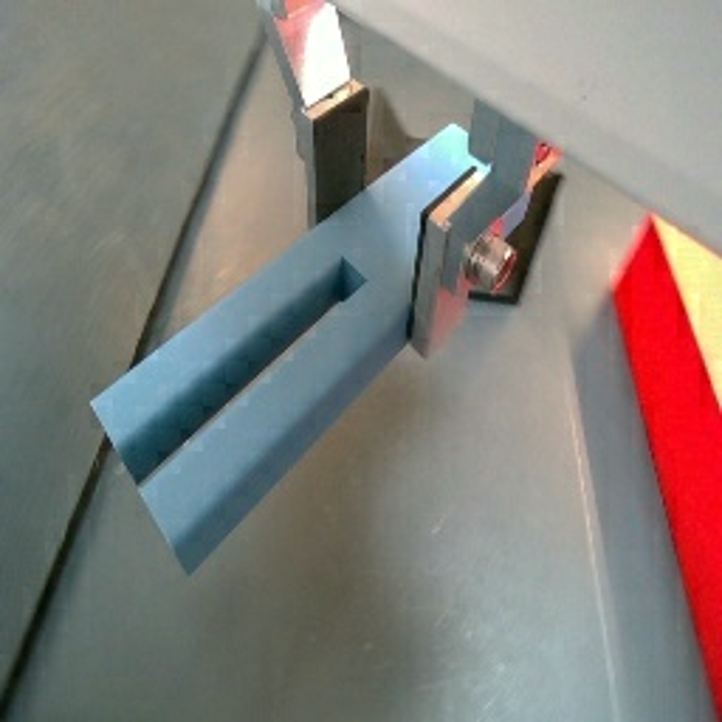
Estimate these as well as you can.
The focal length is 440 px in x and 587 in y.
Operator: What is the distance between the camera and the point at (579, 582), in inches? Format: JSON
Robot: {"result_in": 8.2}
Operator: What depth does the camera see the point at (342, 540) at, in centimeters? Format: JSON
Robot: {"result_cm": 21.4}
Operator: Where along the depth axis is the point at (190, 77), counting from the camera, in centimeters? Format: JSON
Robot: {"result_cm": 33.9}
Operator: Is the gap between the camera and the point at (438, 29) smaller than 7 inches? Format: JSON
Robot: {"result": true}
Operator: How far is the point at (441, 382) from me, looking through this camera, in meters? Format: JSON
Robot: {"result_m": 0.257}
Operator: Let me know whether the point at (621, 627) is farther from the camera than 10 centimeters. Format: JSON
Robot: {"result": true}
